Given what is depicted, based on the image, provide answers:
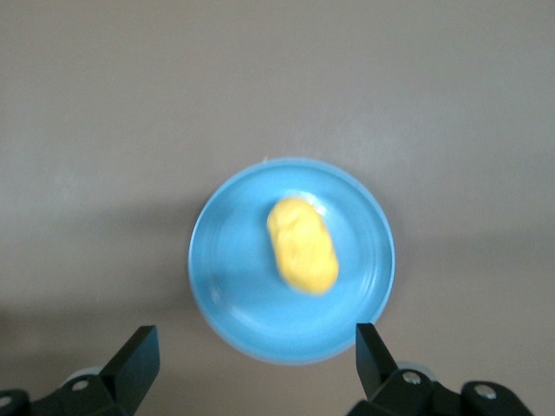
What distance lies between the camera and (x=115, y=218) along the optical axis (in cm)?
34.7

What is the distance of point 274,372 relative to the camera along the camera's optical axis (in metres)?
0.35

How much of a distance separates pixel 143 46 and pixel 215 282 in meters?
0.25

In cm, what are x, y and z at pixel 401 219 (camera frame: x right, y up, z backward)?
(12.3, -1.0, -33.8)

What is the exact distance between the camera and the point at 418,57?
325 mm

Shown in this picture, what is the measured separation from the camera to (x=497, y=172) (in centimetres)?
33.1

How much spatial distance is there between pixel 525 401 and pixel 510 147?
26.3 cm

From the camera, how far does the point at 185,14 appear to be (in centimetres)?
33.0

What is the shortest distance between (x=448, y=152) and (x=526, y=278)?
0.15 m

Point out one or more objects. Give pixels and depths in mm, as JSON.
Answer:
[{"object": "potato", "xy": [302, 246], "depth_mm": 298}]

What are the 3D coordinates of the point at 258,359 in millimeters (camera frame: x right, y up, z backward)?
(-22, -158, -352)

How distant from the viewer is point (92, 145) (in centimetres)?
34.2

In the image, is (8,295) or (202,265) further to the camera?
(8,295)

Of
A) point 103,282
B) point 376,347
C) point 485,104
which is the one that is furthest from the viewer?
point 103,282

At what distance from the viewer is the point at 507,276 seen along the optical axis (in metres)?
0.34

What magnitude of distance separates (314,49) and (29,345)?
0.43 m

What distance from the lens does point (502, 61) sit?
12.71 inches

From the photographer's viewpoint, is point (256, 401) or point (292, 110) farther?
point (256, 401)
